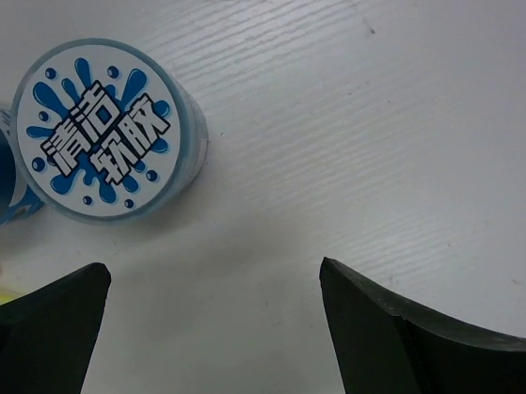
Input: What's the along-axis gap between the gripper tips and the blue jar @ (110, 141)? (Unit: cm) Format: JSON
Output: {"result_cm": 2}
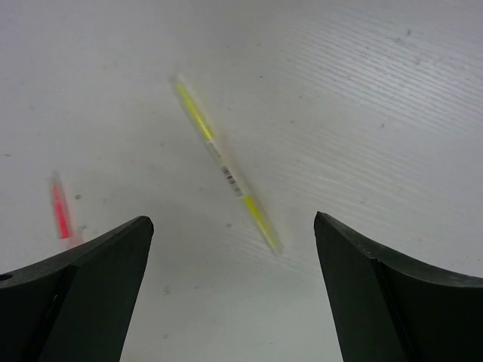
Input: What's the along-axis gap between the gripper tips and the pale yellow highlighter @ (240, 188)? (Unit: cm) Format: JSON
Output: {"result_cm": 6}
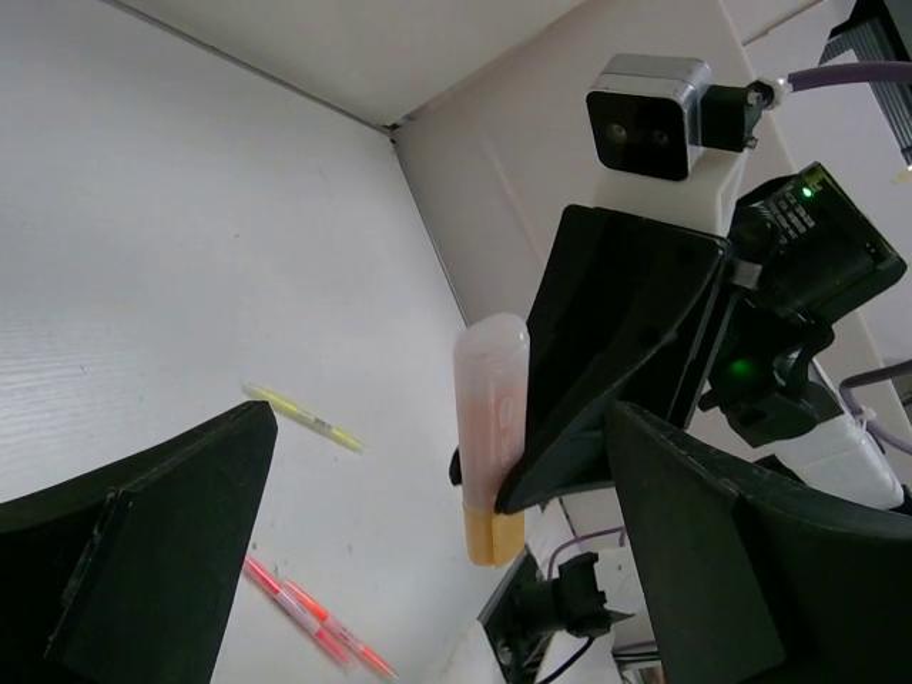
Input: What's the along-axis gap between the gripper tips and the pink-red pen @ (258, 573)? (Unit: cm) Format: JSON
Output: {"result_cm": 5}
